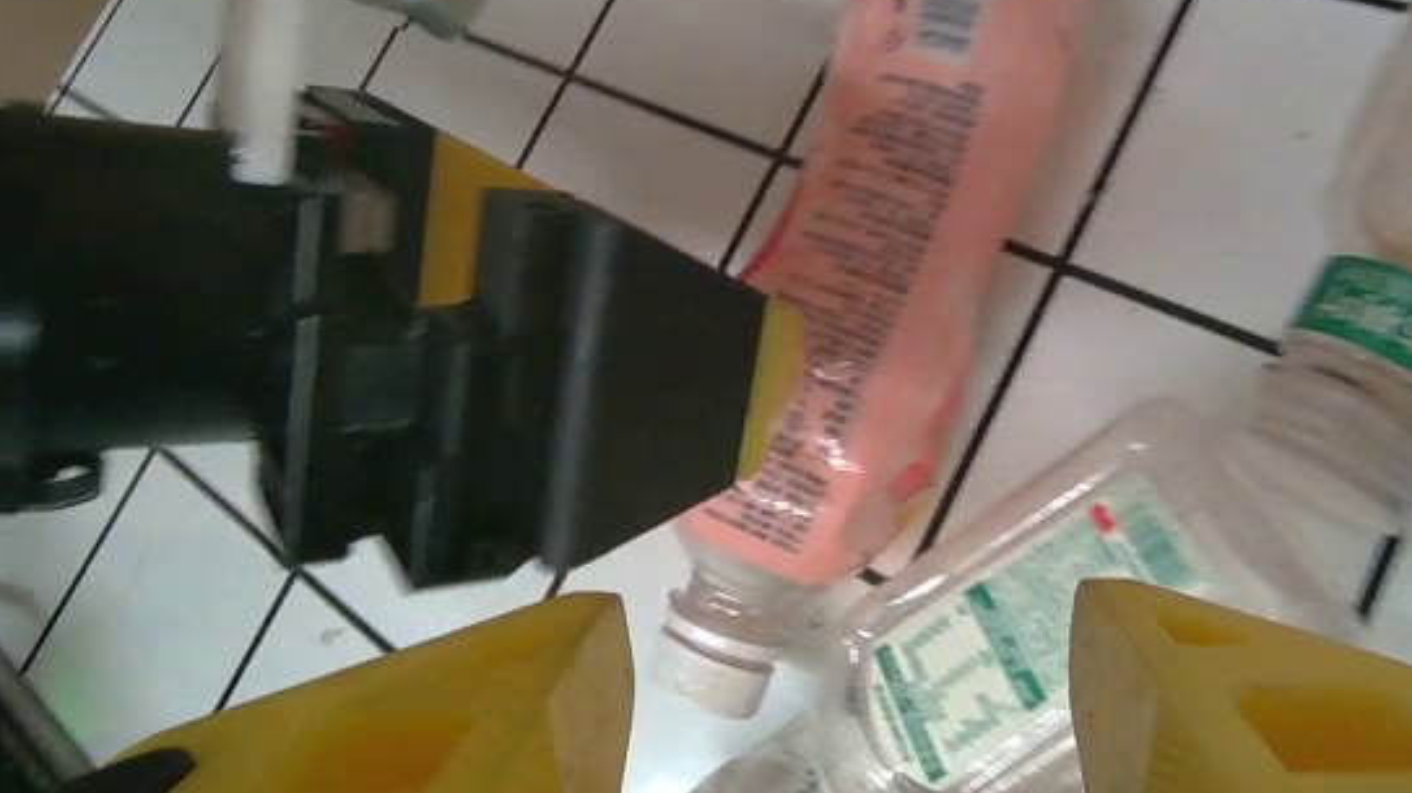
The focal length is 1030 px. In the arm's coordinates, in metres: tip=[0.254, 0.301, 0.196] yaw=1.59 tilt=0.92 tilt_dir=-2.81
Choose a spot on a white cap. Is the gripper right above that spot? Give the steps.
White cap: pixel (706, 666)
Where the gripper would land: (1126, 672)
Offset right in the picture ≈ -0.091 m
Offset up in the picture ≈ 0.003 m
Picture right, in the arm's axes = (cos(yaw), sin(yaw)) = (cos(1.59), sin(1.59)) = (-0.019, 1.000)
Picture up, in the arm's axes = (-sin(yaw), cos(yaw)) = (-1.000, -0.019)
Move = offset right × picture right + offset up × picture up = -0.091 × (-0.019, 1.000) + 0.003 × (-1.000, -0.019) = (-0.001, -0.091) m
Goal = tip + move = (0.254, 0.301) + (-0.001, -0.091) = (0.253, 0.210) m
Distance to move = √((-0.001)² + (-0.091)²) = 0.091 m
Lined up (within 0.02 m)? 0.091 ≥ 0.02, so no
